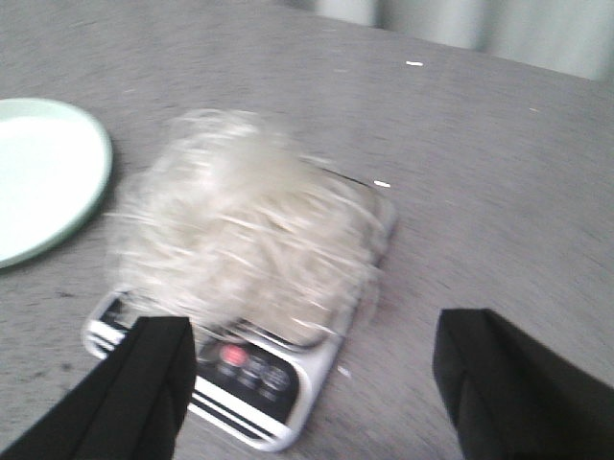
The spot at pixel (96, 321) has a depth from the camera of 31.8 centimeters.
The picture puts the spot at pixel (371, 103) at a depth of 49.4 centimeters.
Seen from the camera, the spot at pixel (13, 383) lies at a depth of 31.3 centimeters.
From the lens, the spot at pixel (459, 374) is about 8.9 centimeters away.
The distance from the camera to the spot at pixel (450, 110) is 49.1 centimeters.
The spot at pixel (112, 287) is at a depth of 35.7 centimeters.
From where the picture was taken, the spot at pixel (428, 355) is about 33.2 centimeters away.
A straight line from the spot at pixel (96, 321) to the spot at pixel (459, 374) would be 28.7 centimeters long.
